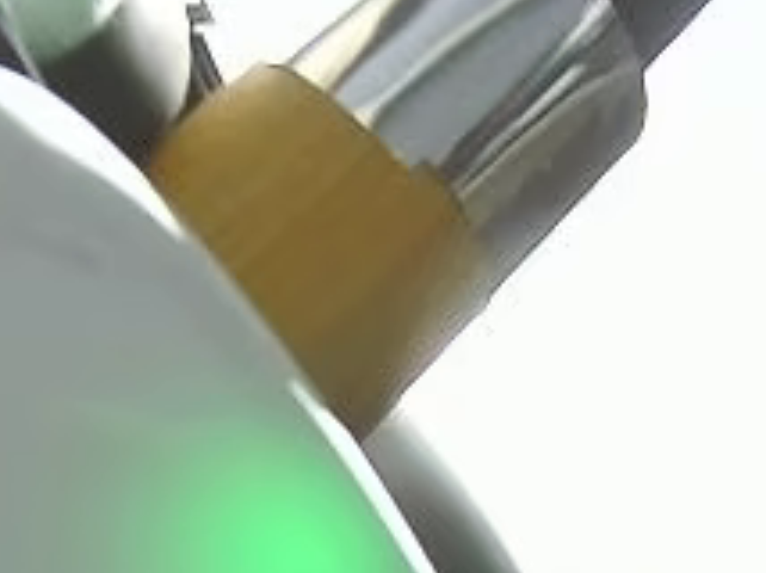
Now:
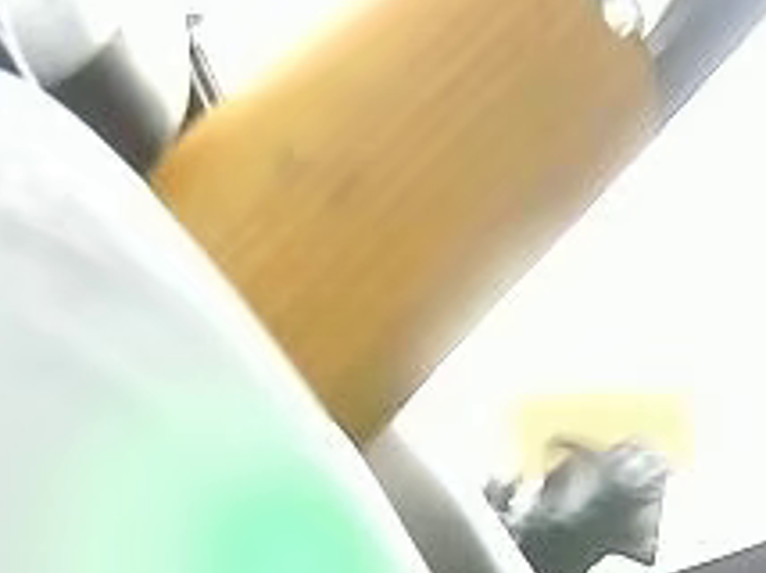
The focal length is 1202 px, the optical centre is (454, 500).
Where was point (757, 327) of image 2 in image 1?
[633, 483]
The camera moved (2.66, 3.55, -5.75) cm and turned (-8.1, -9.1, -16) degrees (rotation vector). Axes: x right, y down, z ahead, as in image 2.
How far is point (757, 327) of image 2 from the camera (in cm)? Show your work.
In image 1: (633, 483)
Lens distortion: small
With the camera's turn undone = (633, 483) rotated by (8.1, 9.1, 16) degrees = (857, 390)
Disparity in x = 857 − 757 = 100 px
Pixels from centre = 857 − 454 = 403 px
Depth = (focal length × move right − pixels from centre × move ahead) / disparity = (1202 × 2.66 − 403 × (-5.75)) / 100 = (3197.32 − (-2317.25)) / 100 = 5514.57 / 100 = 55.1 cm
